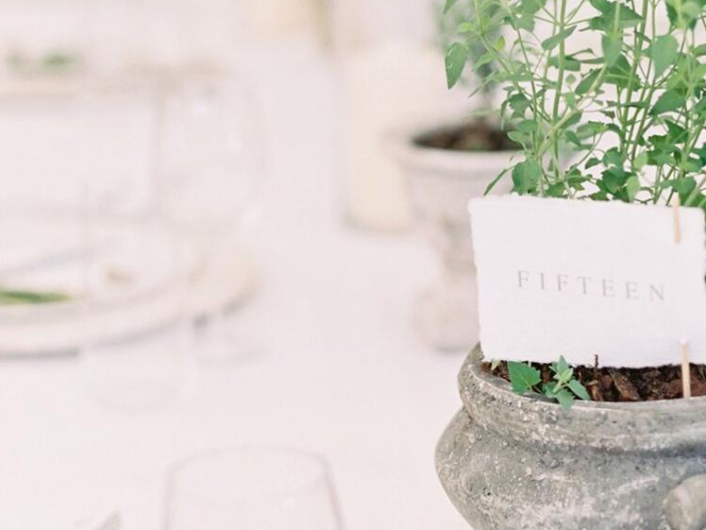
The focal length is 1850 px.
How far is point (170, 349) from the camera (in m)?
1.310
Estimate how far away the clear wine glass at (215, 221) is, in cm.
132.7
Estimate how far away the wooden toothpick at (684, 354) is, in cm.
77.3
